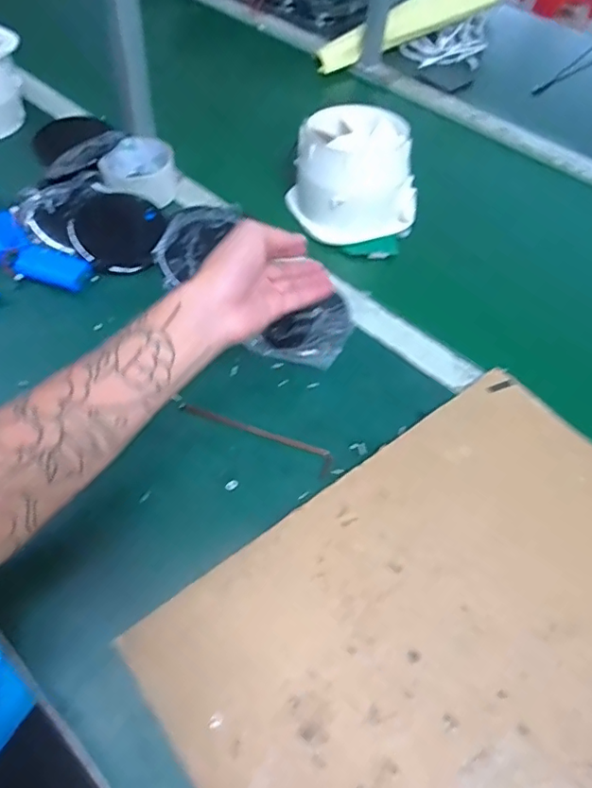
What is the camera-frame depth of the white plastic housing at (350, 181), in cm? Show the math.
Edges: (358, 104), (358, 254)
True span across the view ≈ 17.4 cm
Apparent span = 254 - 104 = 150 px
Focal length ≈ 540 px
Depth = focal length · true span / apparent span = 540 · 17.4 / 150 = 62.6 cm
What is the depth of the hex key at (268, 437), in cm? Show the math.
Edges: (181, 401), (331, 469)
True span across the view ≈ 14.1 cm
Apparent span = √((331 - 181)² + (469 - 401)²) = 165 px
Depth = focal length · true span / apparent span = 540 · 14.1 / 165 = 46.1 cm
